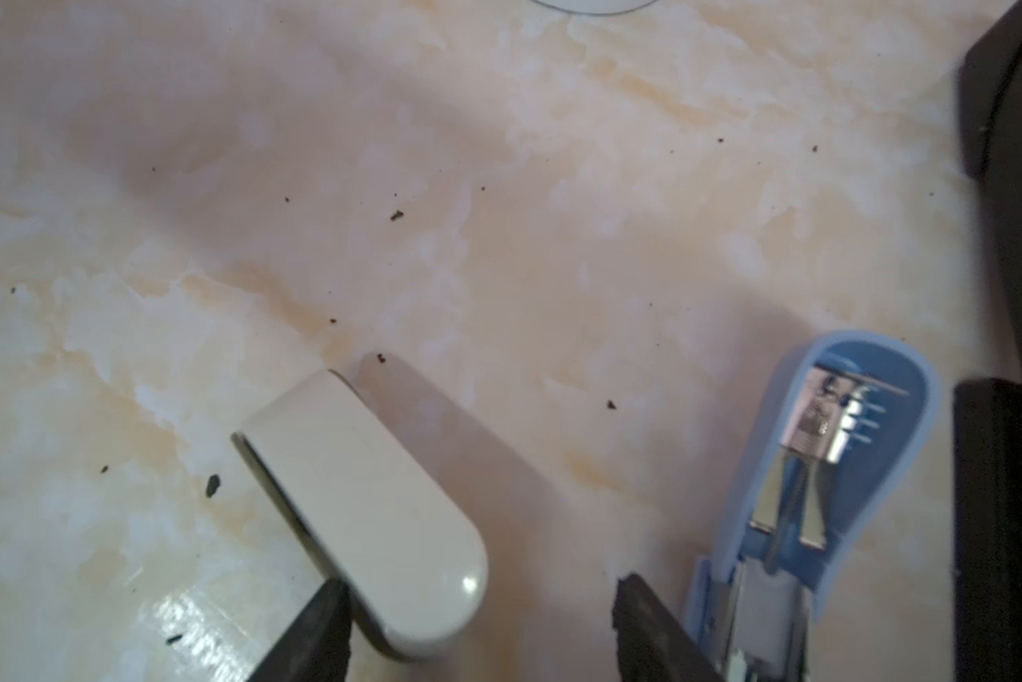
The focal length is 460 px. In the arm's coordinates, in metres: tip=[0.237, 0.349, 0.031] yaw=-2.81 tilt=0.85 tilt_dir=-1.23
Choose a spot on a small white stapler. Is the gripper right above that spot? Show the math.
Small white stapler: at (368, 509)
Where the gripper would land: (474, 602)
Offset right in the image: about -0.020 m
Offset up in the image: about 0.016 m
Image right, in the arm's axes = (cos(yaw), sin(yaw)) = (cos(-2.81), sin(-2.81)) = (-0.946, -0.326)
Image up, in the arm's axes = (-sin(yaw), cos(yaw)) = (0.326, -0.946)
Move = offset right * image right + offset up * image up = -0.020 * (-0.946, -0.326) + 0.016 * (0.326, -0.946) = (0.024, -0.009) m
Goal = tip + move = (0.237, 0.349) + (0.024, -0.009) = (0.261, 0.340) m
Length of the move = sqrt(0.024^2 + (-0.009)^2) = 0.026 m
Lined up (within 0.02 m)? 0.026 >= 0.02, so no
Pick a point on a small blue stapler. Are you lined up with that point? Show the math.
Small blue stapler: at (822, 482)
Where the gripper would land: (474, 602)
Offset right in the image: about 0.078 m
Offset up in the image: about 0.022 m
Image right, in the arm's axes = (cos(yaw), sin(yaw)) = (cos(-2.81), sin(-2.81)) = (-0.946, -0.326)
Image up, in the arm's axes = (-sin(yaw), cos(yaw)) = (0.326, -0.946)
Move = offset right * image right + offset up * image up = 0.078 * (-0.946, -0.326) + 0.022 * (0.326, -0.946) = (-0.067, -0.046) m
Goal = tip + move = (0.237, 0.349) + (-0.067, -0.046) = (0.170, 0.303) m
Length of the move = sqrt((-0.067)^2 + (-0.046)^2) = 0.081 m
Lined up (within 0.02 m)? 0.081 >= 0.02, so no
